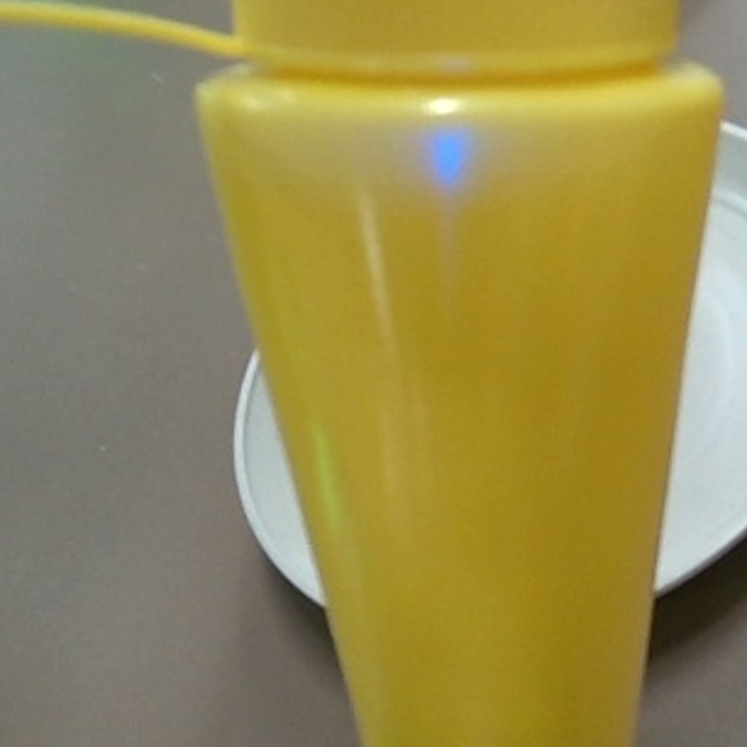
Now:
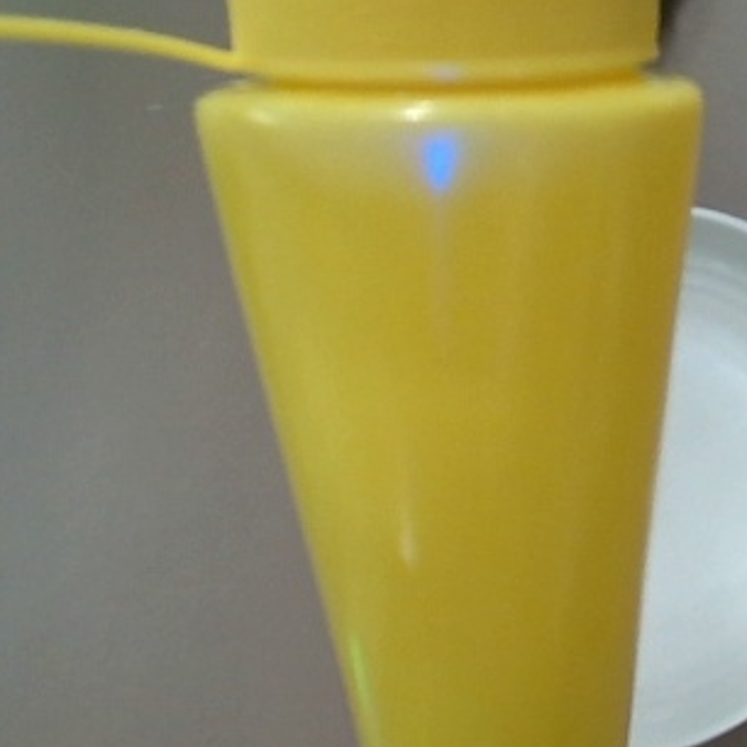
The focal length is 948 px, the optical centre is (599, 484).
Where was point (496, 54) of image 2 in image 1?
moved
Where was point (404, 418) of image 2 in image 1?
moved
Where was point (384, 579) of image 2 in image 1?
moved
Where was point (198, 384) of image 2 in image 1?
[131, 298]
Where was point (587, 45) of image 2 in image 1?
moved
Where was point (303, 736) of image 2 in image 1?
[131, 643]
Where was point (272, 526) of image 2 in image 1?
[164, 427]
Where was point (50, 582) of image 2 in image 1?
out of view
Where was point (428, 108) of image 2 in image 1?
moved
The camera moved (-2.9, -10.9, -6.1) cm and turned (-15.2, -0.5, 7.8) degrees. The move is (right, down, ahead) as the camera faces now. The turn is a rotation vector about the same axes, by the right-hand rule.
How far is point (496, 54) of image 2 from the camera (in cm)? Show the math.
In image 1: it moved, so can't triangulate
Estimated depth: about 6.5 cm
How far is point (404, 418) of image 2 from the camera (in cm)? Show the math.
In image 1: it moved, so can't triangulate
Estimated depth: about 7.7 cm
